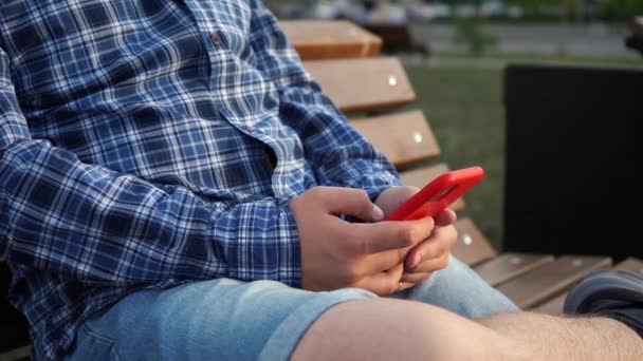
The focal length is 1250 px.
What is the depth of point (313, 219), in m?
1.31
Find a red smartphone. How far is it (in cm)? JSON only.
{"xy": [438, 194], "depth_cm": 130.0}
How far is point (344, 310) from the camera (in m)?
1.16
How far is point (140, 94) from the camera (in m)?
1.42
